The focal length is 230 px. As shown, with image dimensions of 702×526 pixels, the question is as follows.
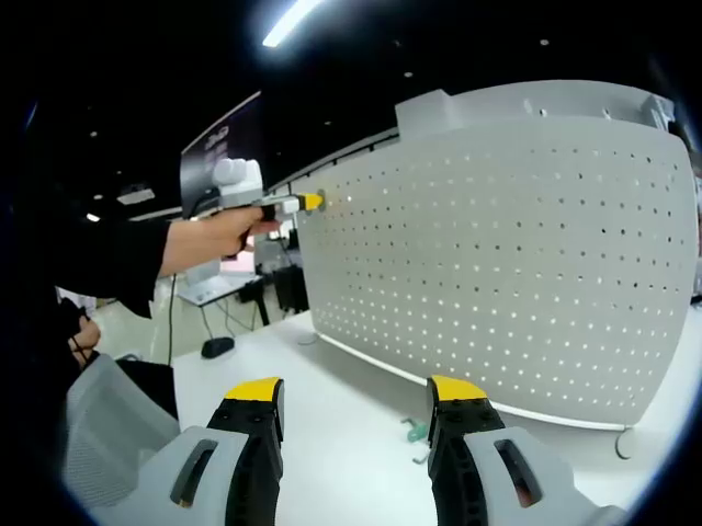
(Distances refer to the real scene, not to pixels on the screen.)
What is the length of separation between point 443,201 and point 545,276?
149mm

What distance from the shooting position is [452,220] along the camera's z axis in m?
0.255

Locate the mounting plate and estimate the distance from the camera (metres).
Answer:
(505,252), 0.215 metres

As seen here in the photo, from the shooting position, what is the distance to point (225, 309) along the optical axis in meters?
3.063

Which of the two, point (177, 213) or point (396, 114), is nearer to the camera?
point (396, 114)

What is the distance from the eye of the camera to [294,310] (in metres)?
2.791

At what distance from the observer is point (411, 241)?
0.305 m

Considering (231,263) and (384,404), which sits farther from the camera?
(231,263)

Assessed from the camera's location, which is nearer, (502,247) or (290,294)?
(502,247)

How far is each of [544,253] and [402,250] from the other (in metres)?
0.192

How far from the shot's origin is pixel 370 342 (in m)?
0.420

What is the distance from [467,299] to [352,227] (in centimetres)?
21.7

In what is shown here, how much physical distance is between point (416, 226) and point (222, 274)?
3.117ft

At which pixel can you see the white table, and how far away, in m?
(329,384), 0.377 m

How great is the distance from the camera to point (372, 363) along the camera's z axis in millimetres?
425

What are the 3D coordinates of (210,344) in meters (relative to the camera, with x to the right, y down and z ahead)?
(-0.365, 0.187, 0.483)

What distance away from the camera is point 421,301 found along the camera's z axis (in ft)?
1.035

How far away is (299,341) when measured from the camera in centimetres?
54.3

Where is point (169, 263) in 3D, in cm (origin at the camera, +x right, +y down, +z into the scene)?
(-26.7, -1.0, 25.7)
